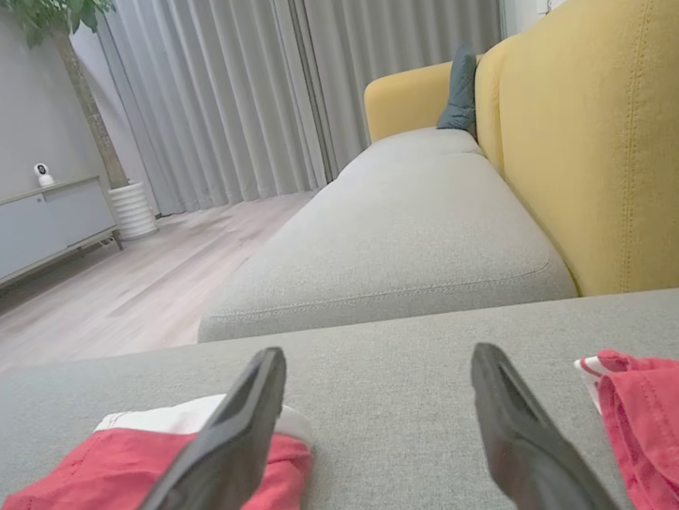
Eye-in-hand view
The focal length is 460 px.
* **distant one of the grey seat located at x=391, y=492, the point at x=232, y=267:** the point at x=232, y=267
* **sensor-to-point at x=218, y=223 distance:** 3443 mm
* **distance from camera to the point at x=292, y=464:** 234 mm
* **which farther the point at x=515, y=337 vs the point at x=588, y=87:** the point at x=588, y=87
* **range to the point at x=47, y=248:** 2650 mm
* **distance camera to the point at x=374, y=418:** 289 mm
